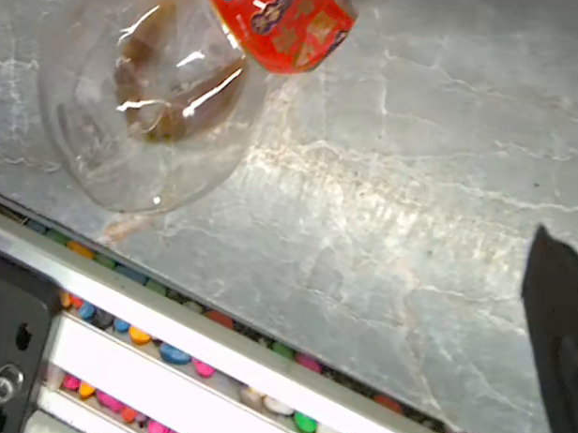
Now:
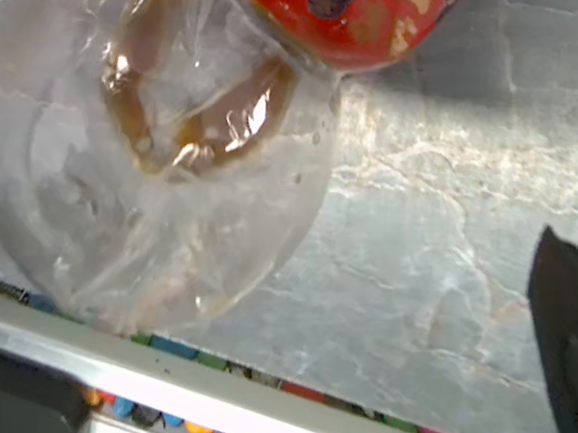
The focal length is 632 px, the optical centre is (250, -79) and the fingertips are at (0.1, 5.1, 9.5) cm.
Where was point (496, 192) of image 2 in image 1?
[365, 181]
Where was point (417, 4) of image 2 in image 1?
[316, 37]
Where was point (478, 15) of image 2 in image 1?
[367, 60]
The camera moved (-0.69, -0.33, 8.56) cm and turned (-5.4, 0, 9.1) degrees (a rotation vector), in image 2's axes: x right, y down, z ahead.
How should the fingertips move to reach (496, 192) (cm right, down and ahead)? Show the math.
Match in image 1: (365, 181)
Lens distortion: small
With the camera's turn undone = (365, 181) rotated by (5.4, 0, -9.1) degrees = (395, 94)
Disparity in x = 395 - 496 = -101 px
Pixels from centre = 395 - 250 = 145 px
Depth = (focal length × move right - pixels from centre × move ahead) / disparity = (632 × (-0.69) - 145 × 8.56) / (-101) = (-436.08 - 1241.2) / (-101) = -1677.28 / (-101) = 16.6 cm
Right of the camera ≈ 6.4 cm
Down from the camera ≈ 6.6 cm
Offset = (right, down, depth) - fingertips = (6.4, 6.6, 16.6) - (0.1, 5.1, 9.5) = (6.3, 1.5, 7.1) cm
Between the fingers? no
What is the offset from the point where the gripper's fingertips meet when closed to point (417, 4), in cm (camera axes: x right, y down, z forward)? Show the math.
Match in image 1: (316, 37)
Lens distortion: small
With the camera's turn undone = (316, 37) rotated by (5.4, 0, -9.1) degrees = (328, -35)
Disparity in x = 328 - 417 = -89 px
Pixels from centre = 328 - 250 = 78 px
Depth = (focal length × move right - pixels from centre × move ahead) / disparity = (632 × (-0.69) - 78 × 8.56) / (-89) = (-436.08 - 667.68) / (-89) = -1103.76 / (-89) = 12.4 cm
Right of the camera = (x - centre x) × depth / focal length = (417 - 250) × 12.4 / 632 = 3.3 cm
Down from the camera = (y - centre y) × depth / focal length = (4 - (-79)) × 12.4 / 632 = 1.6 cm
Offset = (right, down, depth) - fingertips = (3.3, 1.6, 12.4) - (0.1, 5.1, 9.5) = (3.2, -3.5, 2.9) cm
Between the fingers? no
